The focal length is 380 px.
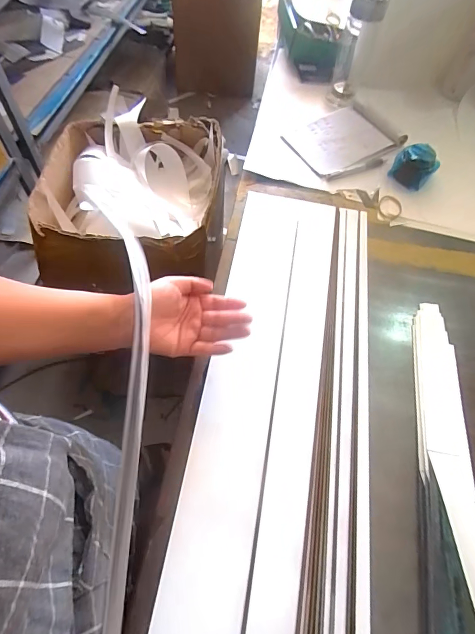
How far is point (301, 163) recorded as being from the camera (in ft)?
2.374

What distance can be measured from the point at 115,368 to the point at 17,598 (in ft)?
3.696

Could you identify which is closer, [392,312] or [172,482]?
[172,482]

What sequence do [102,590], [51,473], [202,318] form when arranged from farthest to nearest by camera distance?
1. [202,318]
2. [102,590]
3. [51,473]

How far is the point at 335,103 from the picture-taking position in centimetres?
83.7

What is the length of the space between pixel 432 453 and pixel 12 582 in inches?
16.85

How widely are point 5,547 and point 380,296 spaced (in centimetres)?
52.7

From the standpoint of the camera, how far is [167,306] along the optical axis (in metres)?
0.448

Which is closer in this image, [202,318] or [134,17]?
[202,318]

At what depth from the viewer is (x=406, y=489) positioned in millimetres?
434

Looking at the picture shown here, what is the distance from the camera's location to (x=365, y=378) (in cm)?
51.1

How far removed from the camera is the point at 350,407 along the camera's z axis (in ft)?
1.602

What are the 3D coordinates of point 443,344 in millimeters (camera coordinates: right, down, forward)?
(284, 39, 530)

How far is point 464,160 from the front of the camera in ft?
2.434

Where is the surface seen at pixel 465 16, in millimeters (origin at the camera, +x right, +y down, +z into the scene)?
(428, -564, 719)

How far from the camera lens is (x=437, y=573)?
388 millimetres

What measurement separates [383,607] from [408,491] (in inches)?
4.55

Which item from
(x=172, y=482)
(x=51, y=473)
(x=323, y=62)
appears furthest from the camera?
(x=323, y=62)

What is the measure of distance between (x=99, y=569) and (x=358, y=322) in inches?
16.77

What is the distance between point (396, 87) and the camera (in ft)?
2.689

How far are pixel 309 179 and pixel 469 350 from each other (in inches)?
15.51

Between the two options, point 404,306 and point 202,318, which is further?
point 404,306

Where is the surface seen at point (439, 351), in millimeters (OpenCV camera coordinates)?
(278, 48, 526)
